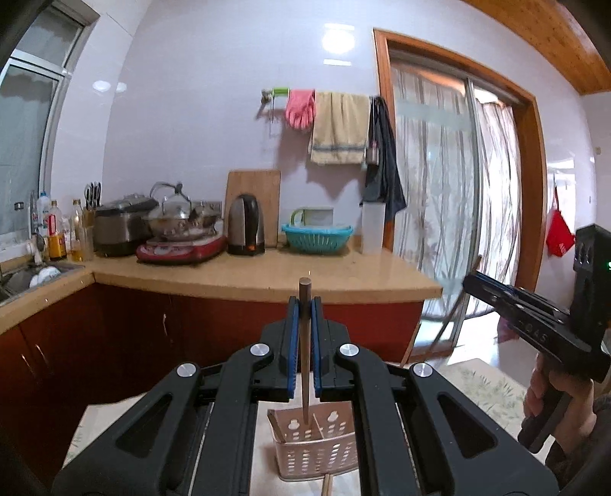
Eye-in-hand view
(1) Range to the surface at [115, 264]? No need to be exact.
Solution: 66 cm.
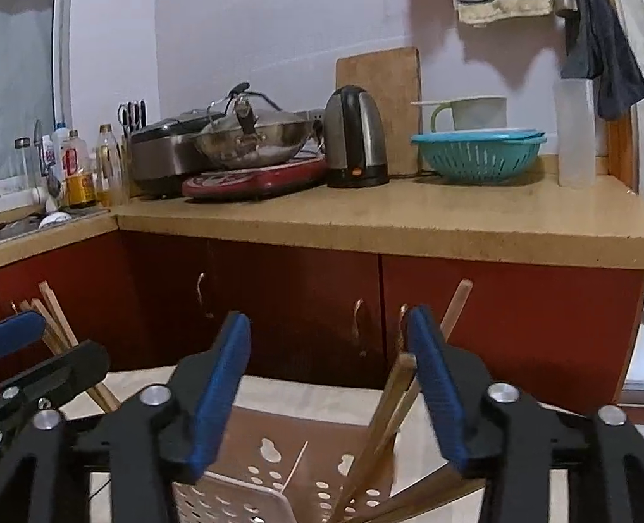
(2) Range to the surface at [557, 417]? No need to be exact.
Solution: 7 cm.
